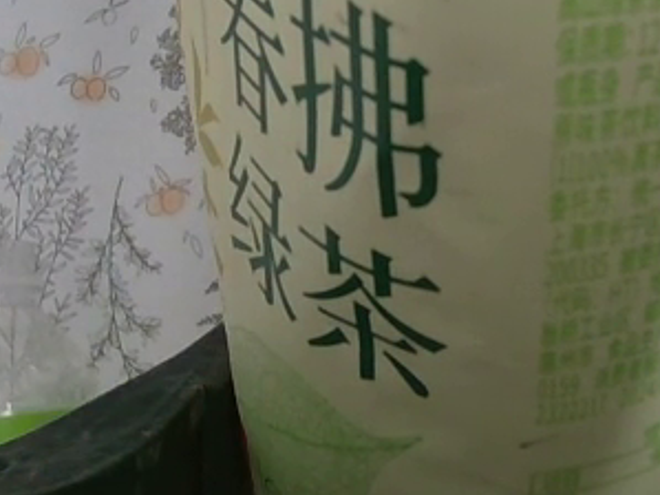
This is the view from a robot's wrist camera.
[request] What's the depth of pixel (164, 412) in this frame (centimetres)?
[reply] About 9.3 centimetres.
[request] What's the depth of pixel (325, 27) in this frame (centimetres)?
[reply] About 6.1 centimetres.
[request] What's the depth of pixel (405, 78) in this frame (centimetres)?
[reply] About 5.9 centimetres.
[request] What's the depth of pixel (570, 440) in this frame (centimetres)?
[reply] About 7.0 centimetres.
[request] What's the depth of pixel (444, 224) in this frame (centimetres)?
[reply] About 6.4 centimetres.
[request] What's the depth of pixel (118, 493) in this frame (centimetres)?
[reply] About 7.0 centimetres.
